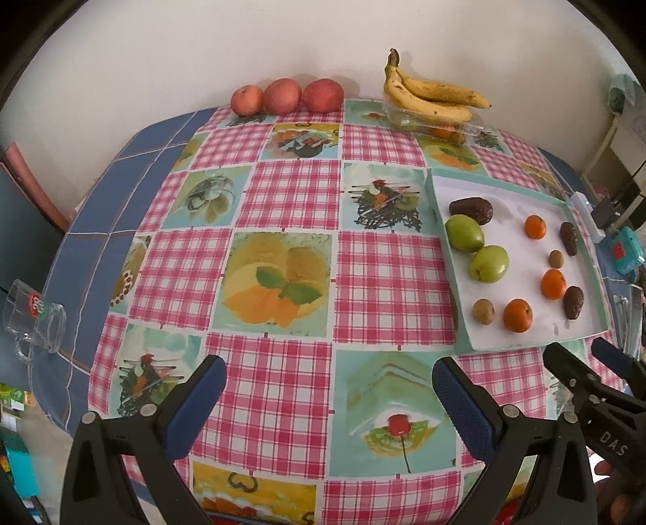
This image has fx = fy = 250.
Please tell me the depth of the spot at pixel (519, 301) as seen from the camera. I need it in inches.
8.1
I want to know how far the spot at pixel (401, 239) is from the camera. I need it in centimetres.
26.9
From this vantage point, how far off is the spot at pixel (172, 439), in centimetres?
5.4
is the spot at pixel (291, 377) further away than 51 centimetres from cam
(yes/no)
No
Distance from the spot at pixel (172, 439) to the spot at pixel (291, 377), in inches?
6.2
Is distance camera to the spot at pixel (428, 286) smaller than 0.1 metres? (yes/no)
No
